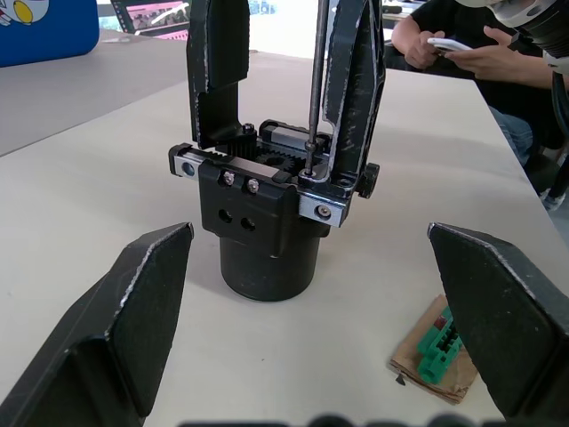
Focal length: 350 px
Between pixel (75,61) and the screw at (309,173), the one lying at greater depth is pixel (75,61).
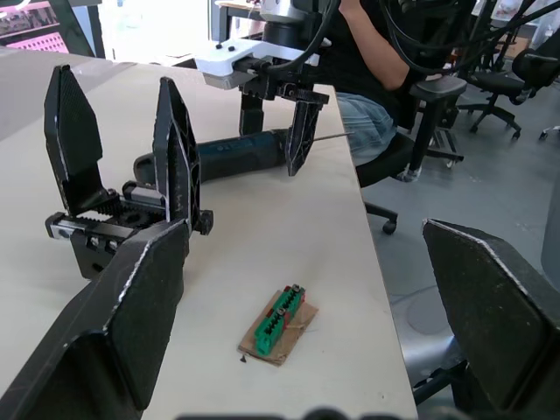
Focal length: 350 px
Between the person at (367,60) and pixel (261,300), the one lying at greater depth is the person at (367,60).
